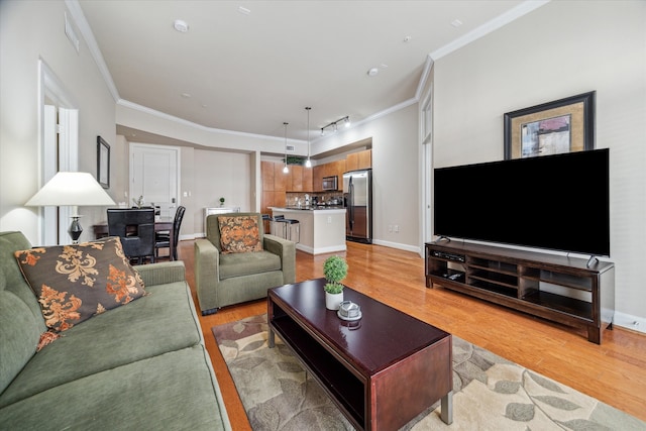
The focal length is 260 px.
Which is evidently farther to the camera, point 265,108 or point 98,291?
point 265,108

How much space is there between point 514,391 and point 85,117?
4.67 m

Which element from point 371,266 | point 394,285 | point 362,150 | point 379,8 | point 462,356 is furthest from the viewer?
point 362,150

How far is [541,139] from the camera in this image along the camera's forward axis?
8.16ft

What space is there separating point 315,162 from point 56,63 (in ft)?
22.7

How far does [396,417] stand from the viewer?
3.32 feet

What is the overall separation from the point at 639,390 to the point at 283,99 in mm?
5214

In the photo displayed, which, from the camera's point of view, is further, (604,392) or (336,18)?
(336,18)

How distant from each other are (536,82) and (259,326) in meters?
3.44

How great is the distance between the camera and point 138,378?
88 cm

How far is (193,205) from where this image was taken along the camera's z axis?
6.99 meters

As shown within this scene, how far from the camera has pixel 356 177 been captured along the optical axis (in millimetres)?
6293

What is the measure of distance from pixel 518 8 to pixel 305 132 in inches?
202

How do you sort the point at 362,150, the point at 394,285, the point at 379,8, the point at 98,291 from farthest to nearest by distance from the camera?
the point at 362,150 → the point at 394,285 → the point at 379,8 → the point at 98,291

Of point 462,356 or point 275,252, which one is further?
point 275,252

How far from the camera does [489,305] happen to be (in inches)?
101

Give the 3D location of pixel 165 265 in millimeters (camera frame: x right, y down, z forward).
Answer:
(-1153, 368, 1892)

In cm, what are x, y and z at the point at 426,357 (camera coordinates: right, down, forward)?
(44, 61, 111)

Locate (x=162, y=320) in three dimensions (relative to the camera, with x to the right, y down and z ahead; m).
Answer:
(-0.82, 0.53, 1.32)

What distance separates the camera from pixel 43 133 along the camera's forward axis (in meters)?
1.96

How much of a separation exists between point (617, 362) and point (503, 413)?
109 centimetres

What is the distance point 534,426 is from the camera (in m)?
1.20

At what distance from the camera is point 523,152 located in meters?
2.60
